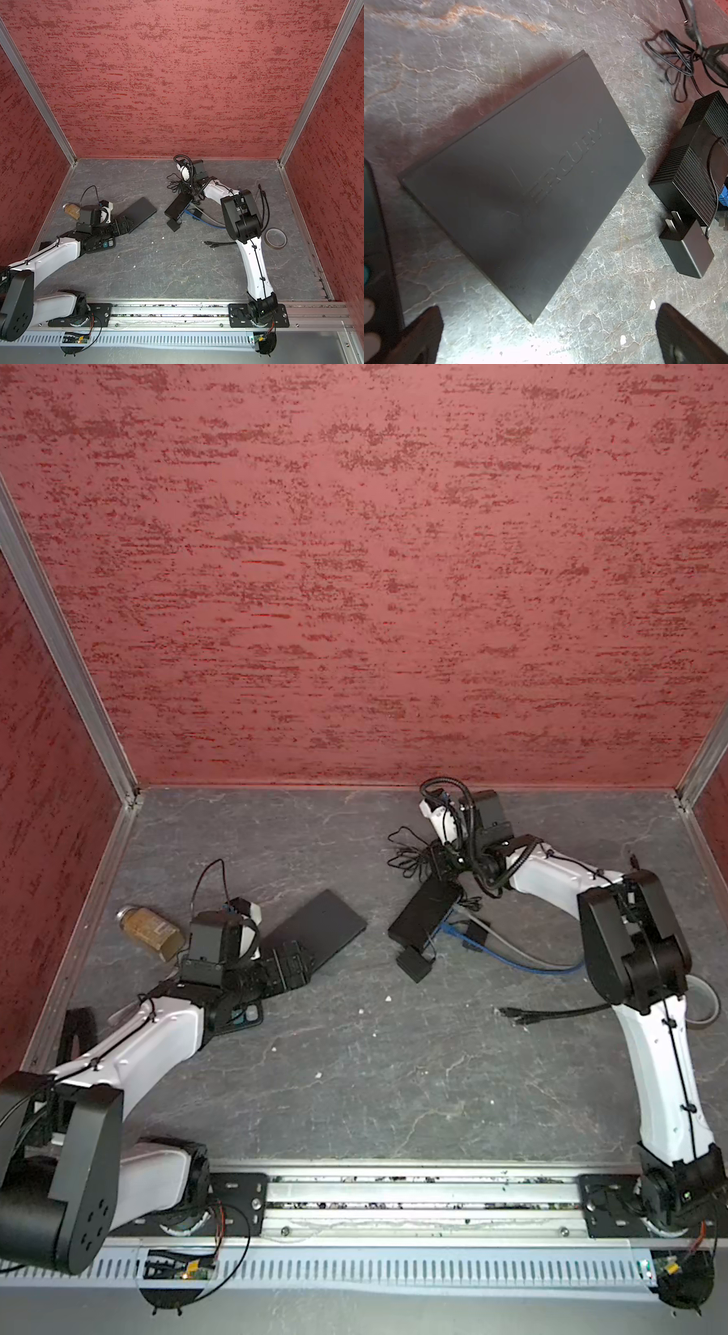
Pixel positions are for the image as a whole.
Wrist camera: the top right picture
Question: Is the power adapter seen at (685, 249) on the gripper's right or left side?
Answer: The power adapter seen at (685, 249)? right.

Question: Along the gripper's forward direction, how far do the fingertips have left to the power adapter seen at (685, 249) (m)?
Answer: 0.105 m from the fingertips.

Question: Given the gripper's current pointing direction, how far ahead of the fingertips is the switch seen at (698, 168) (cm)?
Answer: Around 15.9 cm to go.

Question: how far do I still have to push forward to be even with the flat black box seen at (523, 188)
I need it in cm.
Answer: 5.8 cm from the fingertips.

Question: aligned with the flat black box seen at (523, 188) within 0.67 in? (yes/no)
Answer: No

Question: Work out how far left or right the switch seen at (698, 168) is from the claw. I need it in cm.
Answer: Maybe 16.5 cm right.

